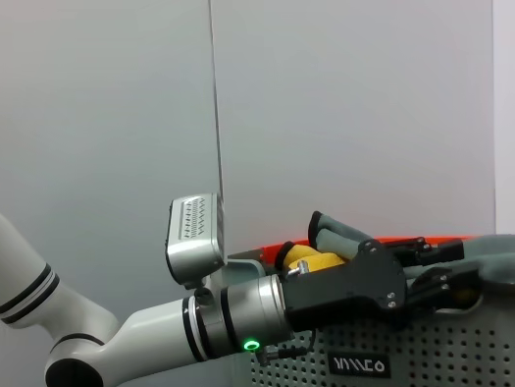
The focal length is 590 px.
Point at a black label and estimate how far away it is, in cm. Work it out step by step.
Pixel: (359, 365)
Opposite edges: (329, 363), (390, 366)
Size in pixels = sqrt((390 - 329)**2 + (366 - 363)**2) = 61 px
Physical size ~ 5.4 cm
Depth = focal length * physical size / size in pixels = 590 * 5.4 / 61 = 52.2 cm
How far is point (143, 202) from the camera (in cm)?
74.7
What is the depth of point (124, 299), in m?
0.763
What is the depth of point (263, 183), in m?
0.766
